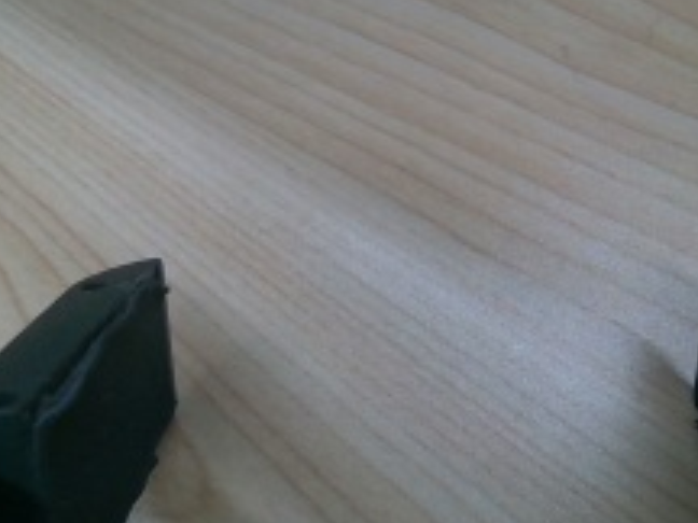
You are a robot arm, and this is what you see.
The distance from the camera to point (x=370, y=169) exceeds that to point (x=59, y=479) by 8 centimetres.
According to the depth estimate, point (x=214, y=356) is 12 centimetres from the camera.
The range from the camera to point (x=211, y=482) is 11 centimetres.
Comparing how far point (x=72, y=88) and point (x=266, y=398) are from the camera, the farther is point (x=72, y=88).
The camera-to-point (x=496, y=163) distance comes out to 14 centimetres.
